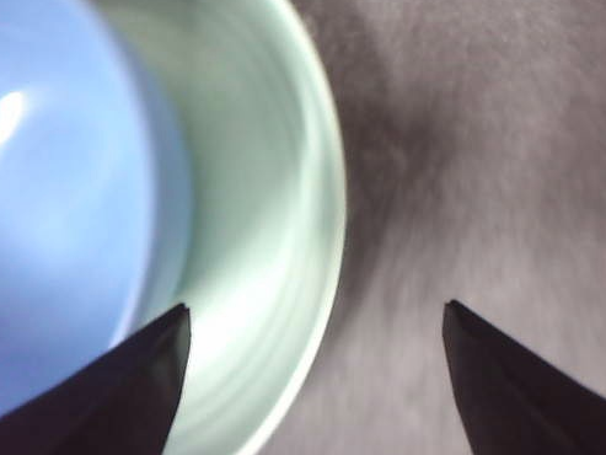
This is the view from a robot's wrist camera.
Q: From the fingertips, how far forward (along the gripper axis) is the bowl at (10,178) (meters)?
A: about 0.089 meters
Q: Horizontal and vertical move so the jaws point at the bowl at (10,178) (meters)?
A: 0.113 meters left, 0.001 meters up
